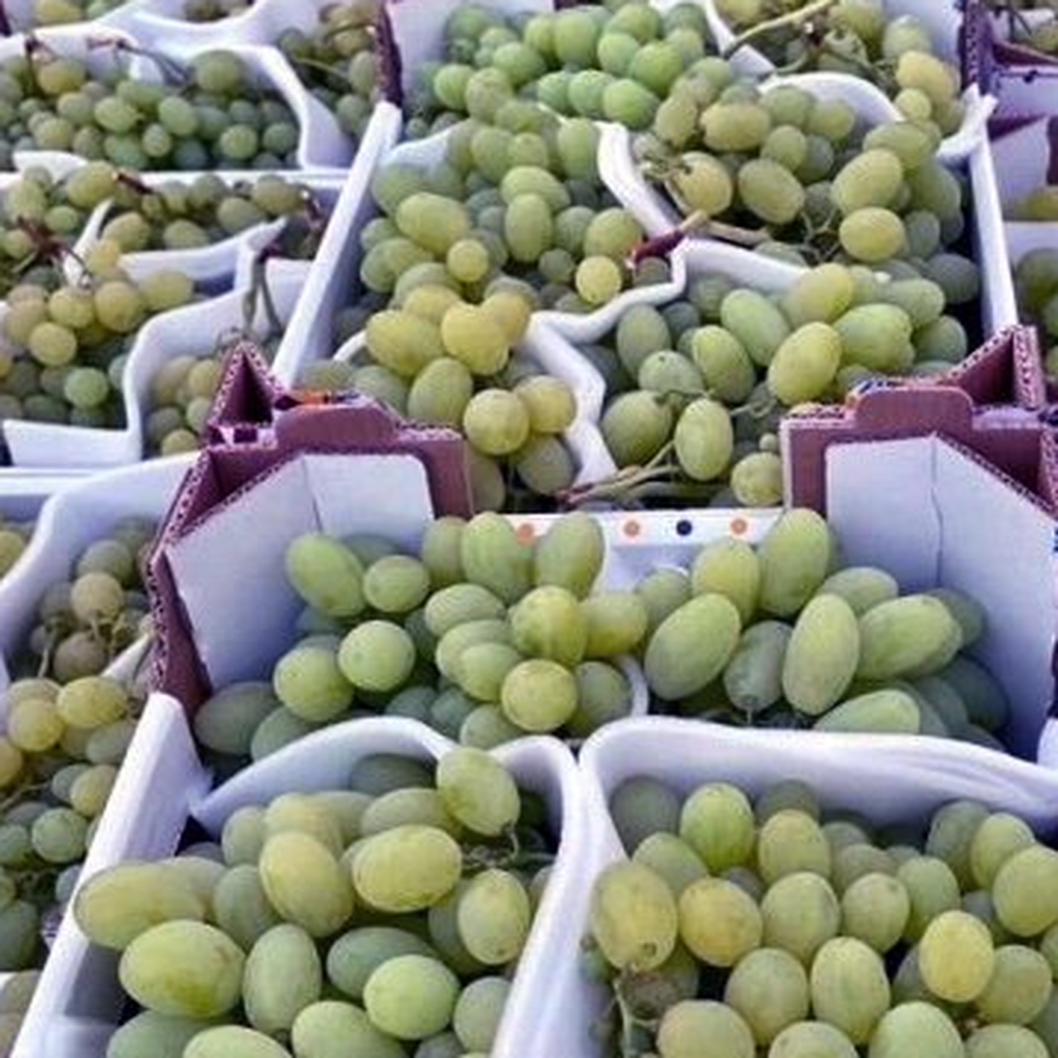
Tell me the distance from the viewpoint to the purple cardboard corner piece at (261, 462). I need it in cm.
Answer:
It's about 70.2 centimetres away.
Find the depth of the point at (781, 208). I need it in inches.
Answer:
Close to 33.0 inches.
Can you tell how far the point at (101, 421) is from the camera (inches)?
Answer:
About 36.7 inches.
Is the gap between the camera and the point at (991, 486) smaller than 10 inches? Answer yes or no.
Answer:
No.
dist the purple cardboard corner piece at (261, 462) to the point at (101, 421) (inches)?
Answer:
About 10.2 inches apart.
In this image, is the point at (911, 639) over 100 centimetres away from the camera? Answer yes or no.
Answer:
No.
